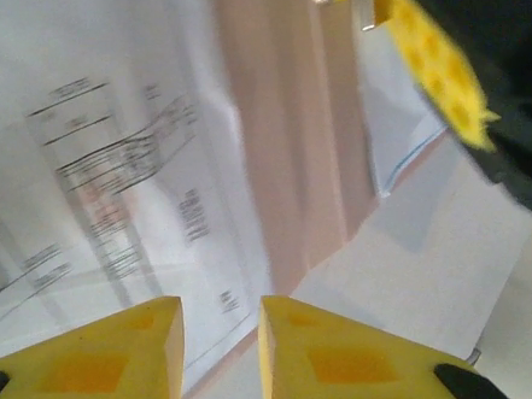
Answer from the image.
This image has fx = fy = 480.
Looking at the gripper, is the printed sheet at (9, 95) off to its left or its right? left
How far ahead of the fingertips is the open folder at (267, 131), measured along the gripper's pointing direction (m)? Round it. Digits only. 0.06
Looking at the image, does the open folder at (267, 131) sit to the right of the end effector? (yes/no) yes
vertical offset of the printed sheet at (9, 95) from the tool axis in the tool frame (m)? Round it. 0.04 up
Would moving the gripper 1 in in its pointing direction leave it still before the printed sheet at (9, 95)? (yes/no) no
